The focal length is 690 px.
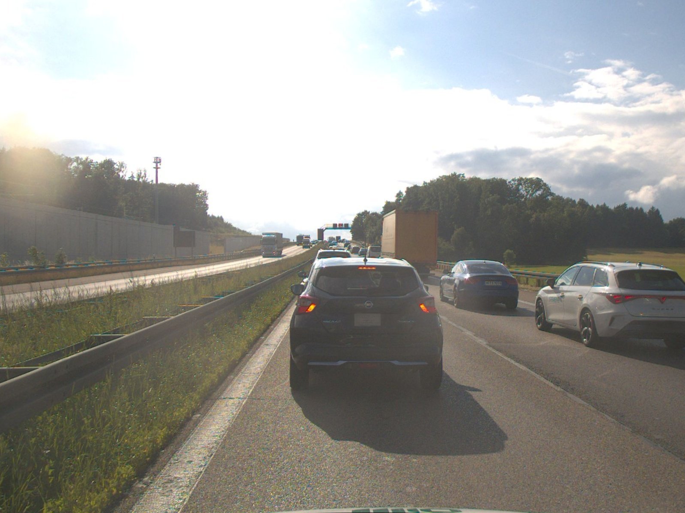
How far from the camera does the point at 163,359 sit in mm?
7680

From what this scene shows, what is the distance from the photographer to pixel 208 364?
8569mm

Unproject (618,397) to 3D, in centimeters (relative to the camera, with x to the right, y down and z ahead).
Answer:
(301, 146, 742)

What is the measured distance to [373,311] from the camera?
7.40 meters

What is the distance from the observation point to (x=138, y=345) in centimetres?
722

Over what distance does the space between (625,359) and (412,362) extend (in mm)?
4636

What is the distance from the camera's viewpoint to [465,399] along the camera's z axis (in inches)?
289

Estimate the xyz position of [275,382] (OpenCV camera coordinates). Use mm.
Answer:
(-794, 1435, 8266)

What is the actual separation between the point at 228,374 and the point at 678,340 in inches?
312

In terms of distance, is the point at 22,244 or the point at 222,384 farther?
the point at 22,244

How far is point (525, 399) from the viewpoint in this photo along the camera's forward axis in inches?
285

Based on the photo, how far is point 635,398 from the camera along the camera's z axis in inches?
287

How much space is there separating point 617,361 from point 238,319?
21.1 ft

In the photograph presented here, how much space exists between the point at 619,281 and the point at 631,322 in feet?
2.36

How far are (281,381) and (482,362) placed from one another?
3088 millimetres

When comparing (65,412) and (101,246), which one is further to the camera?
(101,246)

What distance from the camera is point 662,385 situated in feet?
26.8

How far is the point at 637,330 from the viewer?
35.7 feet

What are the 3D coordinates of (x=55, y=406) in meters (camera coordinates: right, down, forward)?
(-1.98, 0.99, 4.88)

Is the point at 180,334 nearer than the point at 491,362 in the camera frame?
Yes

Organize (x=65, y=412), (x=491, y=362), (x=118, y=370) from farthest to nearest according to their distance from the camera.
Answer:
(x=491, y=362), (x=118, y=370), (x=65, y=412)

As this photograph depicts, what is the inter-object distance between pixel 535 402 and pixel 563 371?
2.12m

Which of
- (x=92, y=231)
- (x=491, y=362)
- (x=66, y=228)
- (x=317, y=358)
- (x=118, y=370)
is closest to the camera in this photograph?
(x=118, y=370)
